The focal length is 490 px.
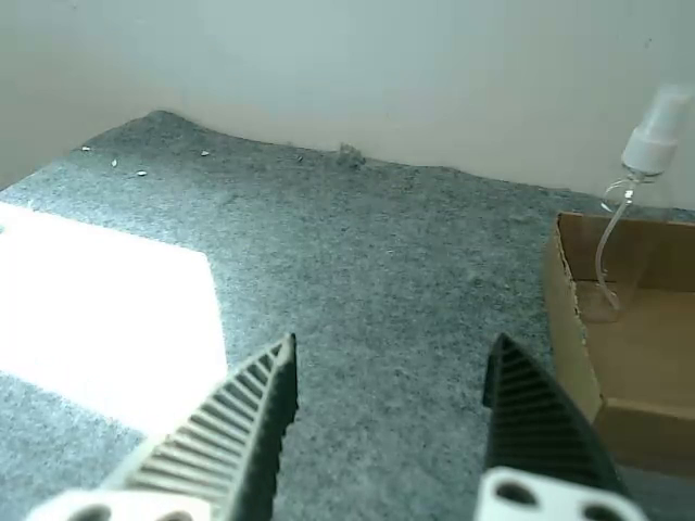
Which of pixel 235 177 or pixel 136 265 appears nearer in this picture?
pixel 136 265

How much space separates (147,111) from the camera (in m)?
0.736

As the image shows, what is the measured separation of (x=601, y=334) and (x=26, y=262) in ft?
1.619

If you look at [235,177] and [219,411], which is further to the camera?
[235,177]

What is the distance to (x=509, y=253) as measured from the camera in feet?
1.499

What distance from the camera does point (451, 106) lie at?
1.897 ft

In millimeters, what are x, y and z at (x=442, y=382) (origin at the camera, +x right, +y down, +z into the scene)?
(67, 82, 341)

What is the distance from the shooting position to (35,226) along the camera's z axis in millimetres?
483

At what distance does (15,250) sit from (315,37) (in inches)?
15.54

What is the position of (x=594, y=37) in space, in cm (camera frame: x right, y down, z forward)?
(24.2, -22.1, 47.8)

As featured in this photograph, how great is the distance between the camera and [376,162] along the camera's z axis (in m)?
0.640

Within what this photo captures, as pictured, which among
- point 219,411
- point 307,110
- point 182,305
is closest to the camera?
point 219,411

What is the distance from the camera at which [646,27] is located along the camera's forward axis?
456 mm

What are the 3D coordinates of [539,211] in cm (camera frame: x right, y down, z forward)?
(20.1, -5.6, 51.3)

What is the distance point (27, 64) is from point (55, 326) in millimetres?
579

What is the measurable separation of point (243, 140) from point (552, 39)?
0.374 meters

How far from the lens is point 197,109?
0.707 metres

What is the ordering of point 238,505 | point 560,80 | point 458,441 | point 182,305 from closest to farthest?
point 238,505, point 458,441, point 182,305, point 560,80

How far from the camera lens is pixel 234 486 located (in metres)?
0.079

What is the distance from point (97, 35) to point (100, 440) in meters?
0.607

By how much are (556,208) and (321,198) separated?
0.814ft

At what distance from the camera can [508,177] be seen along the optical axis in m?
0.606
